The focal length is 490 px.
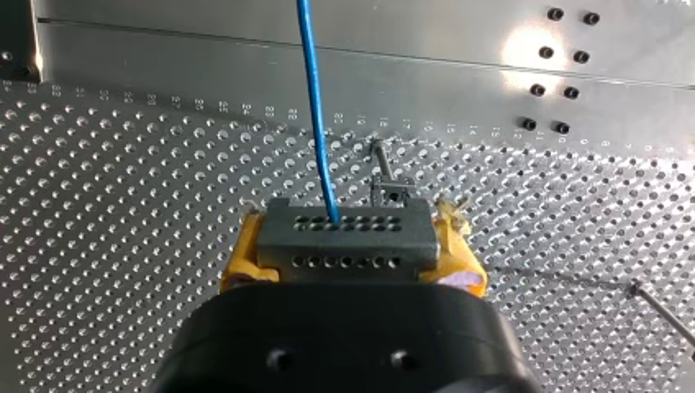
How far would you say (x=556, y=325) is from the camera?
0.543 metres

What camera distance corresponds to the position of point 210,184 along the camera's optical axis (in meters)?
0.481

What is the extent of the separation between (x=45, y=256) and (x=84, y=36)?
0.754 ft

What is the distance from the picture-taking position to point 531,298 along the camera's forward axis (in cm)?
53.0

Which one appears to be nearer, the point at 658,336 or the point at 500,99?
the point at 500,99

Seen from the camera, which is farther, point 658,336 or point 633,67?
point 658,336

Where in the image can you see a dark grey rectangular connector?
(345, 246)

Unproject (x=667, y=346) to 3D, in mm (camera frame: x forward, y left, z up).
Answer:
(553, -356, -152)

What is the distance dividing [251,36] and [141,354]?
37.1 cm

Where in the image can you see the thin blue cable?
(317,105)

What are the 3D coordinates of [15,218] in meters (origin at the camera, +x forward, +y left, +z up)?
(0.492, 0.332, -0.008)

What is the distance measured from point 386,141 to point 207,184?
0.583 feet

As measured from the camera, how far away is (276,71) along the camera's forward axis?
0.437 m

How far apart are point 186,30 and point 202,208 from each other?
6.58 inches

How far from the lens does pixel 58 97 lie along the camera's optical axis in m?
0.445

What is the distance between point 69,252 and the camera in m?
0.508

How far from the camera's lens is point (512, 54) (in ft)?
1.417

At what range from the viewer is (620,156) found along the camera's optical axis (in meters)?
0.468
